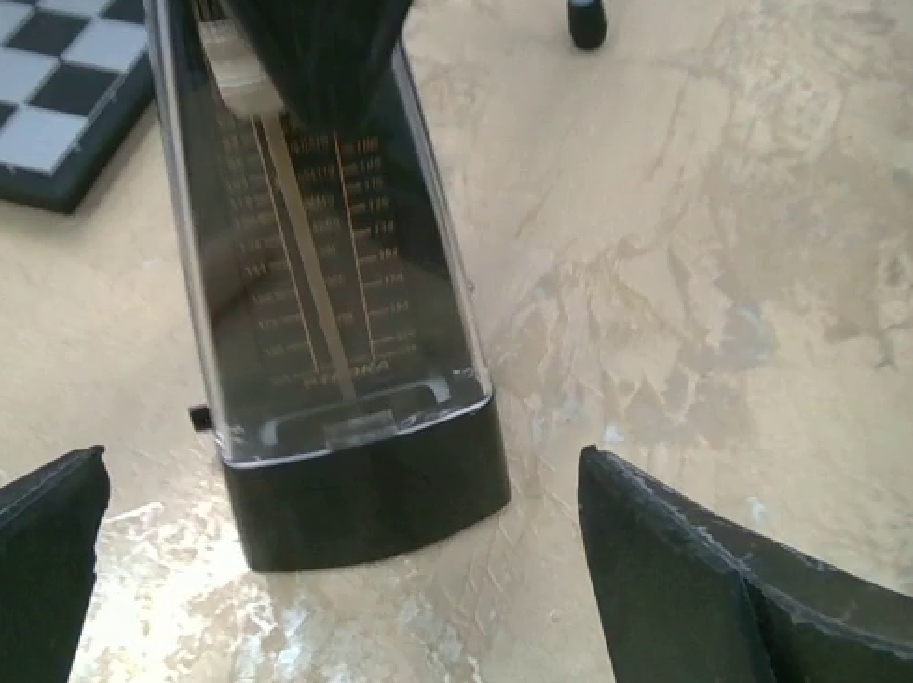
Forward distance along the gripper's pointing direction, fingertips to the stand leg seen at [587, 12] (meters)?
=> 0.313
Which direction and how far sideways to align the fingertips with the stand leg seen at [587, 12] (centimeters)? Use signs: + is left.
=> -11.3
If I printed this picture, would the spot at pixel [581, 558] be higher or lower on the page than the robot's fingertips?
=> lower
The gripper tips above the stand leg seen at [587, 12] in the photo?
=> no
